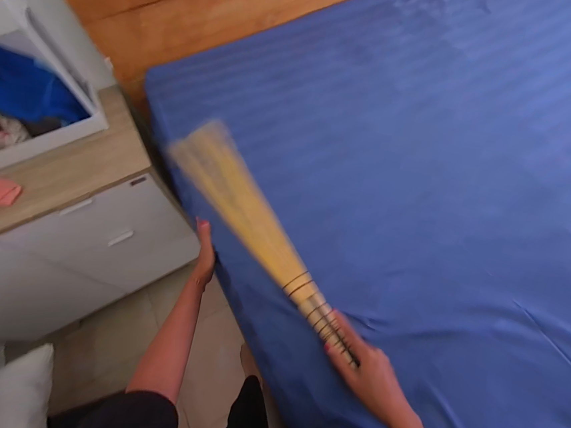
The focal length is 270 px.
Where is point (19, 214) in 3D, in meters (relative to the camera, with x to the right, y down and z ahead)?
(-0.660, 0.002, 0.661)

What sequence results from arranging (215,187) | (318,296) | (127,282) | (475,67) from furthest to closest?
1. (127,282)
2. (475,67)
3. (215,187)
4. (318,296)

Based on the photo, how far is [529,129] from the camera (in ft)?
2.257

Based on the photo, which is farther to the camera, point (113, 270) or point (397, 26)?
point (113, 270)

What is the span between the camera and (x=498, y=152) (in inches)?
25.24

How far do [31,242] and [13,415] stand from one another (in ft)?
1.414

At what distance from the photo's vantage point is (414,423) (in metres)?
0.352

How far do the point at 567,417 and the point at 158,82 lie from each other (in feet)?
3.565

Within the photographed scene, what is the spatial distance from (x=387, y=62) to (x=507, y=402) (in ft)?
2.778

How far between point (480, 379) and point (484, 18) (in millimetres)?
1124

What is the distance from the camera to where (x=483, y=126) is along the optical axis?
0.673 meters

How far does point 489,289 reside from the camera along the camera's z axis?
1.682 feet

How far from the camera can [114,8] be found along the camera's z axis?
2.133 feet

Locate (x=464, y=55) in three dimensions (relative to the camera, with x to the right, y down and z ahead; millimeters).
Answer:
(549, -487, 816)

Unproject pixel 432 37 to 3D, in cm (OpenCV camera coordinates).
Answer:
(47.5, -57.2, 85.9)

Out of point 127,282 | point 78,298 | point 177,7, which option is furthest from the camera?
point 127,282

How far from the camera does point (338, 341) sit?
0.436 m

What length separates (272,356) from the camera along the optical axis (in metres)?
0.470

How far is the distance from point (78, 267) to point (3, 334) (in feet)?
0.956

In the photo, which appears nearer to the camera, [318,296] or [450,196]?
[318,296]

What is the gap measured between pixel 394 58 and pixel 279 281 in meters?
0.756

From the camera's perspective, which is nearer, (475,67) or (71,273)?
(475,67)

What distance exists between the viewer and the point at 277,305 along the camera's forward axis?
0.489m
